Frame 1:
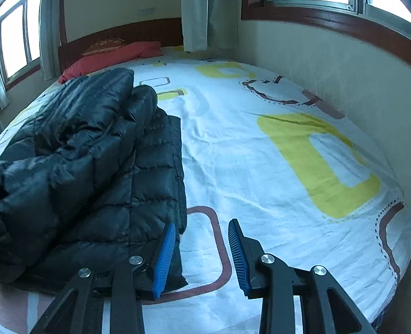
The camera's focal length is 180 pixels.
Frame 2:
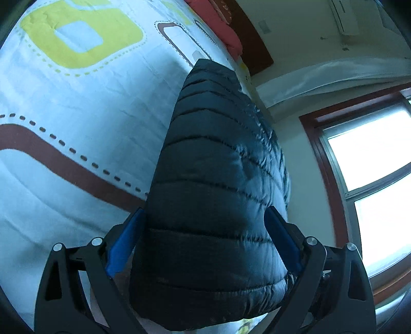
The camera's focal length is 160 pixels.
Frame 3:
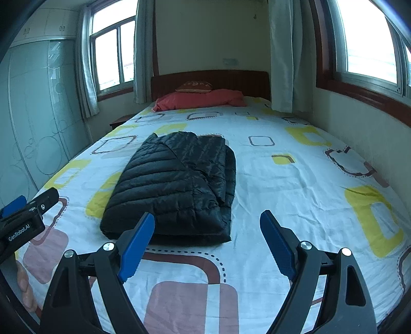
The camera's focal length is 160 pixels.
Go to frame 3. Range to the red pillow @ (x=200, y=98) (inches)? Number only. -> 54.3
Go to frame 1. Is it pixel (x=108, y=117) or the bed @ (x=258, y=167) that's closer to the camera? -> pixel (x=108, y=117)
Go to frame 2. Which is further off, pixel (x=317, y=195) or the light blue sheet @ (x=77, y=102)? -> pixel (x=317, y=195)
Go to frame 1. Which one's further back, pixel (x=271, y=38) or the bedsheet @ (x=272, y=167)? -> pixel (x=271, y=38)
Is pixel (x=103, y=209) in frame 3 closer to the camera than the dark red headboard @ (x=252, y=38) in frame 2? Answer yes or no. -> yes
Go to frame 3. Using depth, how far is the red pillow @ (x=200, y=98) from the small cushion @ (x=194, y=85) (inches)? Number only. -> 8.2
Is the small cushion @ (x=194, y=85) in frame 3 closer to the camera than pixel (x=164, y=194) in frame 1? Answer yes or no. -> no
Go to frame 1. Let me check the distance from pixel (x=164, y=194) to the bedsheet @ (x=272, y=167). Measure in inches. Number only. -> 6.5
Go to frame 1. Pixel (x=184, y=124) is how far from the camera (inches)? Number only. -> 13.1
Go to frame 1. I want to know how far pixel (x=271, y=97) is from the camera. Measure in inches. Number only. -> 18.4
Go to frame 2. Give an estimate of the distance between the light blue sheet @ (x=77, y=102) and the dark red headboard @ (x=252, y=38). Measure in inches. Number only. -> 73.8
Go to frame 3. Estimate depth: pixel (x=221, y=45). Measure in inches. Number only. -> 58.1
